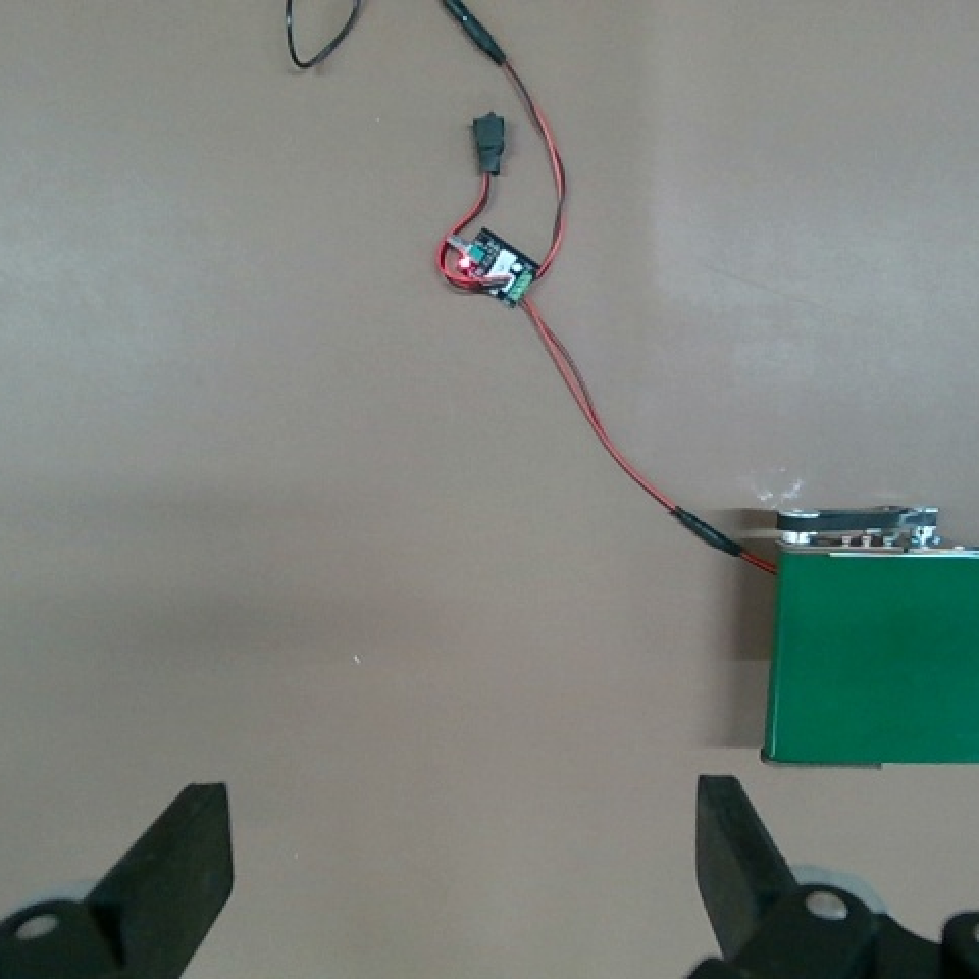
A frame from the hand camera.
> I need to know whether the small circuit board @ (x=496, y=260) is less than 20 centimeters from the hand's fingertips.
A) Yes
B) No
B
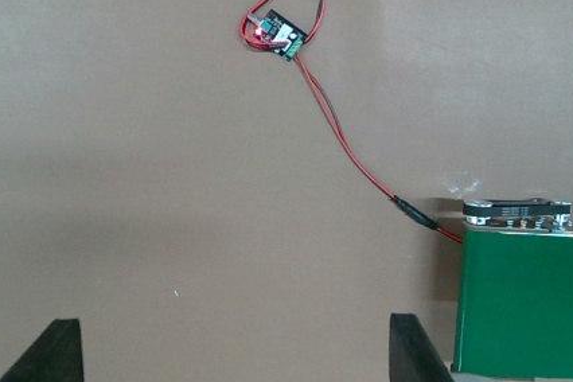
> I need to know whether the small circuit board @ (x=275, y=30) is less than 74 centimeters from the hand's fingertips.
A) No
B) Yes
B
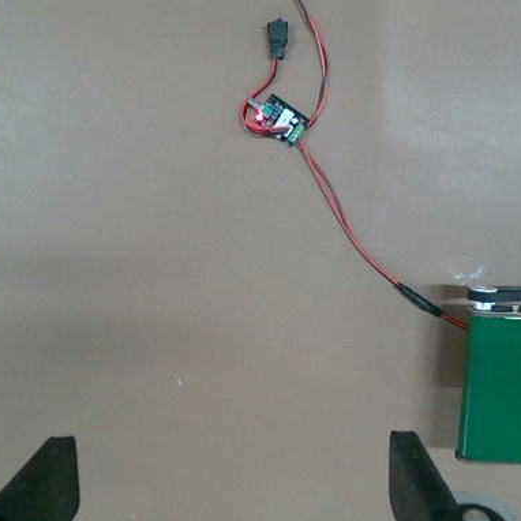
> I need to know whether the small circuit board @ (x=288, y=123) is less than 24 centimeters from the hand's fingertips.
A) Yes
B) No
B
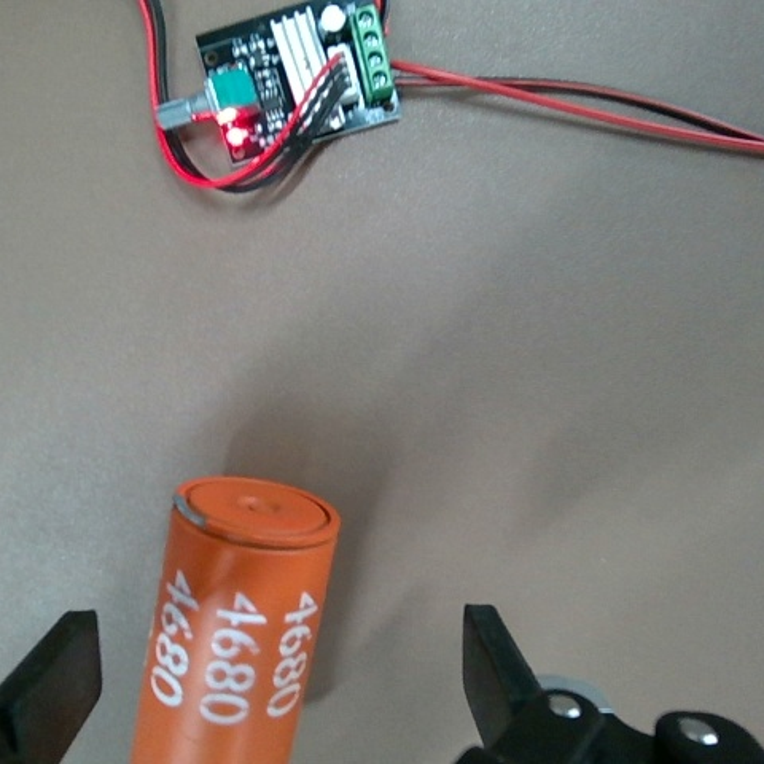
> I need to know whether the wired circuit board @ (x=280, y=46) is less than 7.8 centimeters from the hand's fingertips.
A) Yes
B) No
B
